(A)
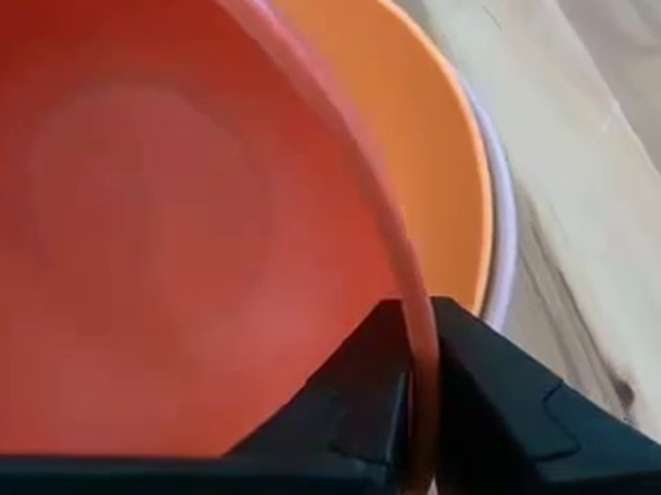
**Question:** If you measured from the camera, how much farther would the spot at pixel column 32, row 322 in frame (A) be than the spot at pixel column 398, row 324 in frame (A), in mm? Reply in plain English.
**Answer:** It's 50 millimeters farther away.

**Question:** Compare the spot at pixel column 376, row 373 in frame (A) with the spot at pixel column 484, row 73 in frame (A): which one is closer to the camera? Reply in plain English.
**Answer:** The spot at pixel column 376, row 373 in frame (A), I think.

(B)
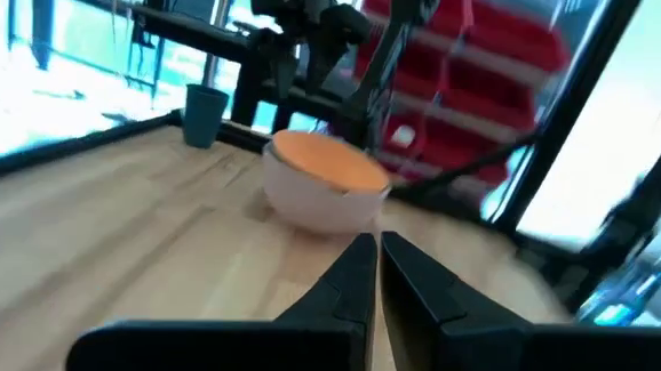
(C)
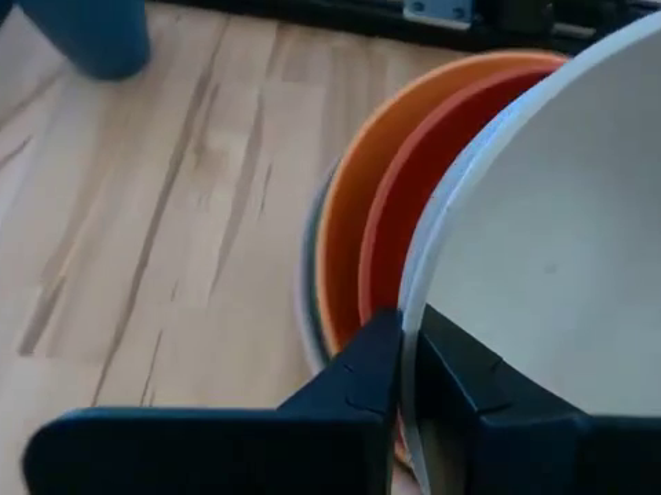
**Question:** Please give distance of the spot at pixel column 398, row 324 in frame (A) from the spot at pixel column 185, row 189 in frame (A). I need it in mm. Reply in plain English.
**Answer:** Roughly 56 millimeters.

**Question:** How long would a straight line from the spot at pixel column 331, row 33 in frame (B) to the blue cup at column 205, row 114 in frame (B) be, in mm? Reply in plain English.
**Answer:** Roughly 320 millimeters.

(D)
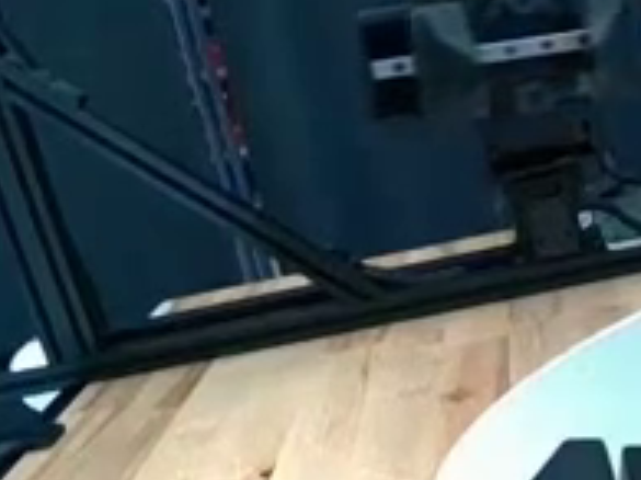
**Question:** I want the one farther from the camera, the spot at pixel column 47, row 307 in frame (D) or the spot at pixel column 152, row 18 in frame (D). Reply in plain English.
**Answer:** My answer is the spot at pixel column 152, row 18 in frame (D).

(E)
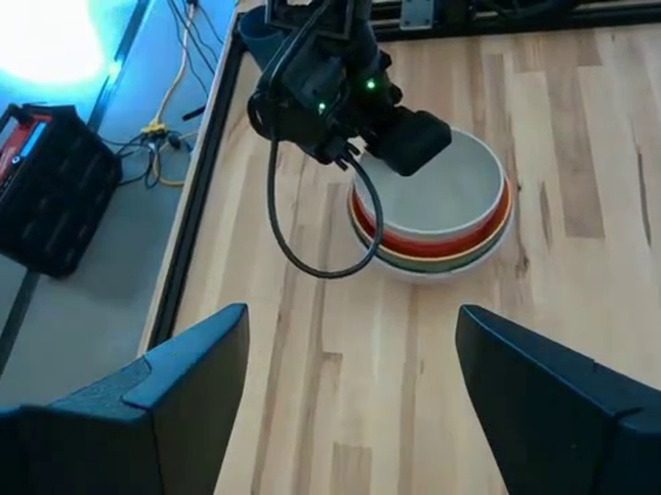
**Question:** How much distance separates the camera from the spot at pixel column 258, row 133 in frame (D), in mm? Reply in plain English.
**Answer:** Roughly 1861 millimeters.

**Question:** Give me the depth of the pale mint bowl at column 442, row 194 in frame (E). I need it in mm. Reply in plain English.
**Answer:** The camera is 506 millimeters from the pale mint bowl at column 442, row 194 in frame (E).

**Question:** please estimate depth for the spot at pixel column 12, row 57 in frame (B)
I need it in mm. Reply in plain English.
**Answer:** Estimated at 3379 millimeters.

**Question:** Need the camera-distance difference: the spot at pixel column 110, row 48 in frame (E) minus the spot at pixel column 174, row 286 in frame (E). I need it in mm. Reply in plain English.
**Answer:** My estimate is 1659 millimeters.

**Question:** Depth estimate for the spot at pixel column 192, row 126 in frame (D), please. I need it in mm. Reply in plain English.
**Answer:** The camera is 1887 millimeters from the spot at pixel column 192, row 126 in frame (D).

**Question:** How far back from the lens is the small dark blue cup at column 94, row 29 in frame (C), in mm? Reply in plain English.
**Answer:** Depth: 291 millimeters.

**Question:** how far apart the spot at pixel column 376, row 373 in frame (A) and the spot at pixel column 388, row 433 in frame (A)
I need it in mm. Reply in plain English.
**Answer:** That's roughly 13 millimeters.

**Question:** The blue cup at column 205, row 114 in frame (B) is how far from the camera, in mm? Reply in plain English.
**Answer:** Close to 678 millimeters.

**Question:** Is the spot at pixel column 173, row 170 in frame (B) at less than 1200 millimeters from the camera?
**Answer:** Yes.

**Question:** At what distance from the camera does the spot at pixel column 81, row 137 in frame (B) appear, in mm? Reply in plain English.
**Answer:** I'd estimate 540 millimeters.

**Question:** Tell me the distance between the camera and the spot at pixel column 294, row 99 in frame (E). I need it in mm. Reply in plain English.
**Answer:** It's about 366 millimeters away.

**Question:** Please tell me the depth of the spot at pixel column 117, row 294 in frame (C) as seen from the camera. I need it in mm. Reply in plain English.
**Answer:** I'd say 260 millimeters.

